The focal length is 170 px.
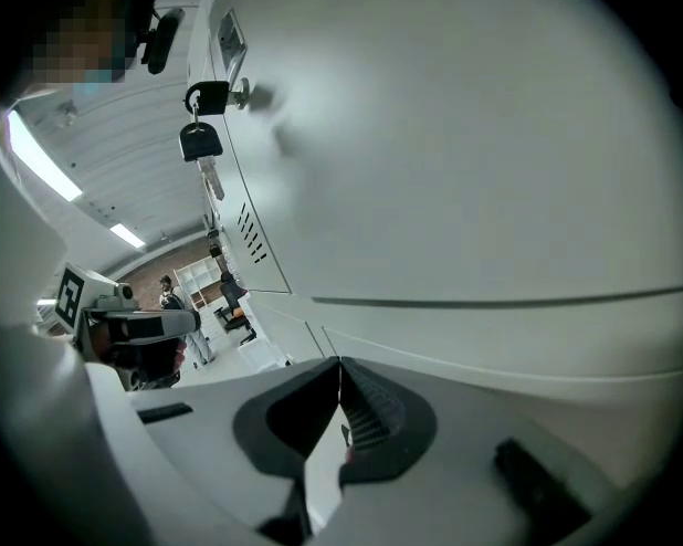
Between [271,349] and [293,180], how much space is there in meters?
1.753

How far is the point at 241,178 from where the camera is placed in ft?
0.408

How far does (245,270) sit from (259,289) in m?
0.054

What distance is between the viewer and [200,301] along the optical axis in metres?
3.139

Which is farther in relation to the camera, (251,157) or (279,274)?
(279,274)

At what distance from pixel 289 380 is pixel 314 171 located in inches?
3.72

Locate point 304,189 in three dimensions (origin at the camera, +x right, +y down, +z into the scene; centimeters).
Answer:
(-1.7, -3.8, 7.0)

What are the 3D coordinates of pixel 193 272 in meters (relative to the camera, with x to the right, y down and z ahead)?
(-3.407, -0.019, 3.113)

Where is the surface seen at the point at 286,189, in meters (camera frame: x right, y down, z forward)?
(-0.028, -0.043, 0.079)

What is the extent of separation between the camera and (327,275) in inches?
3.41

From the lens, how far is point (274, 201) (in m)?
0.094

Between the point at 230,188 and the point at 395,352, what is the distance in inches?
8.92

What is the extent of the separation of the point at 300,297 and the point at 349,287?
0.242 ft

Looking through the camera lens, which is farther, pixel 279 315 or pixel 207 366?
pixel 207 366

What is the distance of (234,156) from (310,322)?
0.559ft

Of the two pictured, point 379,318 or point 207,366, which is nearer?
point 379,318

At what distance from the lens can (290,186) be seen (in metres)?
0.076

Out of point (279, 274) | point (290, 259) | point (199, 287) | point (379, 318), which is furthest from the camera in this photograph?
point (199, 287)

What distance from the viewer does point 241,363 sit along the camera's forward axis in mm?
2174

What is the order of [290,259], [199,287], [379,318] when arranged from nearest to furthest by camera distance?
[379,318], [290,259], [199,287]

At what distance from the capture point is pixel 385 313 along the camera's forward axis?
0.072 meters

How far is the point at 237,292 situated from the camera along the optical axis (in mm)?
2363

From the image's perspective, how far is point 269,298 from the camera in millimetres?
228
